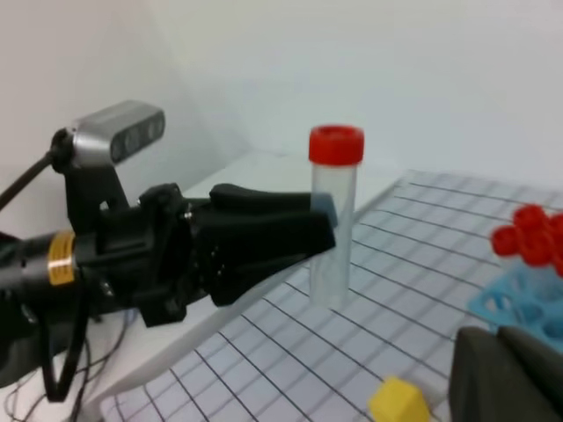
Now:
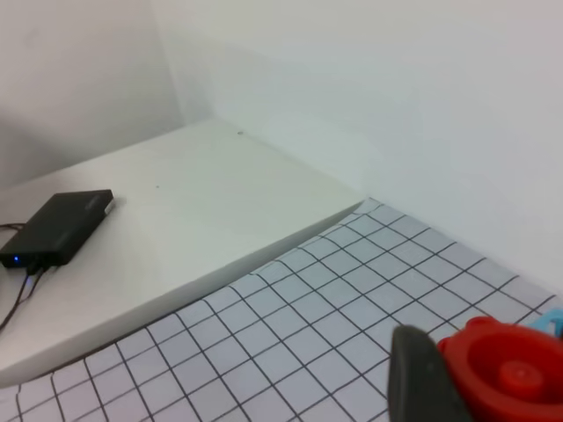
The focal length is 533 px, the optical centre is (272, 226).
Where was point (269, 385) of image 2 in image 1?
[358, 327]
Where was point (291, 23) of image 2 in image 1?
[303, 38]
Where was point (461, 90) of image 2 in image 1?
[463, 41]
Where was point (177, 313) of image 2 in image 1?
[262, 298]
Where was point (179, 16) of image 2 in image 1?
[203, 69]
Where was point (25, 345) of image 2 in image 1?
[139, 355]
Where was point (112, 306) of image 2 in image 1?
[205, 310]
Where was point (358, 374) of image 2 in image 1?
[434, 300]
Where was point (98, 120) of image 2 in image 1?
[152, 179]
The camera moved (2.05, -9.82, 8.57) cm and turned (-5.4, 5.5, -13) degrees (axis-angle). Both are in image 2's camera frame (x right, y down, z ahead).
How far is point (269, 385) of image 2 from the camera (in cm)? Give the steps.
Match in image 1: (358, 327)
Lens distortion: small
Corrected for the turn = (358, 327) rotated by (5.4, -5.5, 13) degrees = (287, 286)
Shift in y = 286 - 385 = -99 px
Pixels from centre = 286 - 226 = 60 px
Depth = (focal length * move down - pixels from centre * move ahead) / shift = (533 * (-9.82) - 60 * 8.57) / (-99) = (-5234.06 - 514.2) / (-99) = -5748.26 / (-99) = 58.1 cm
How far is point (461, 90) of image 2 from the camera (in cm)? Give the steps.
Match in image 1: (463, 41)
Lens distortion: small
Corrected for the turn = (463, 41) rotated by (5.4, -5.5, 13) degrees = (455, 33)
Shift in y = 33 - 90 = -57 px
Pixels from centre = 33 - 226 = -193 px
Depth = (focal length * move down - pixels from centre * move ahead) / shift = (533 * (-9.82) - (-193) * 8.57) / (-57) = (-5234.06 - (-1654.01)) / (-57) = -3580.05 / (-57) = 62.8 cm
